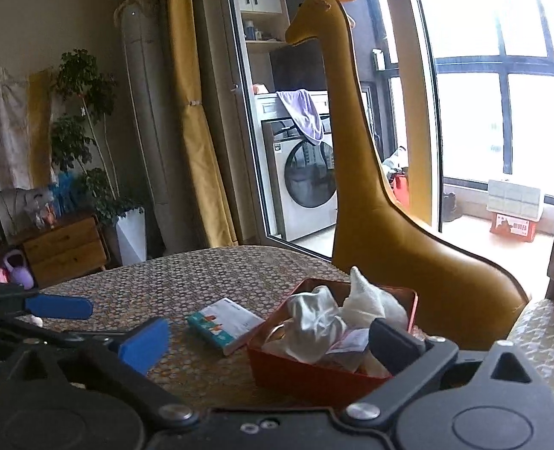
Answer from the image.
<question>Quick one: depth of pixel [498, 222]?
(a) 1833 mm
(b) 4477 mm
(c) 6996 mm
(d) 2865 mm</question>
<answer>(a) 1833 mm</answer>
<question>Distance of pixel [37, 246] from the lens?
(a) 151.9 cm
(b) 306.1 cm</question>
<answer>(a) 151.9 cm</answer>
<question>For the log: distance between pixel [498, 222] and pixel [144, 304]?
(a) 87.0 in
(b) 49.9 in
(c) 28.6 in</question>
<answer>(a) 87.0 in</answer>
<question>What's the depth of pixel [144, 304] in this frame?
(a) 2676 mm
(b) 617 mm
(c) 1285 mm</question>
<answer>(b) 617 mm</answer>
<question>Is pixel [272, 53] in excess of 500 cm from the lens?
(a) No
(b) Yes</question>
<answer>(a) No</answer>
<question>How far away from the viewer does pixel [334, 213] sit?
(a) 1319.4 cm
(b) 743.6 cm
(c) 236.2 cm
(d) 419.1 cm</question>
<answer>(c) 236.2 cm</answer>
